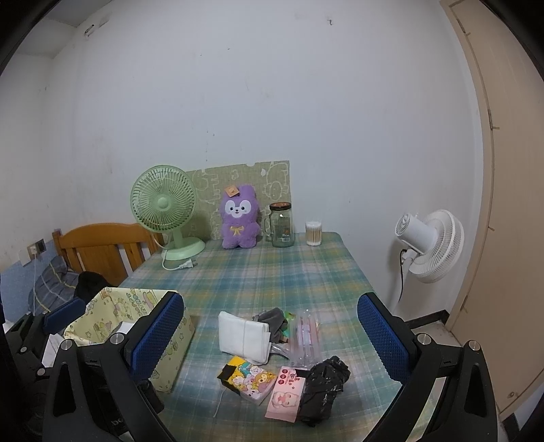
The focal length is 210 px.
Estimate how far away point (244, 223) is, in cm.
69.8
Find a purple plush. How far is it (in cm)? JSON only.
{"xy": [240, 229], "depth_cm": 69.6}
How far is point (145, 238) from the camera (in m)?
0.803
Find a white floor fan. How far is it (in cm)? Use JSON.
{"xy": [433, 238], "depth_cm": 58.0}
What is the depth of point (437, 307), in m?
0.949
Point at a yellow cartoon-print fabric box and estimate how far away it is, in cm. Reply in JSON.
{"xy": [114, 306], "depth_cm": 33.7}
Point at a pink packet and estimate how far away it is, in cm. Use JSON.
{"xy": [284, 402], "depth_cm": 20.8}
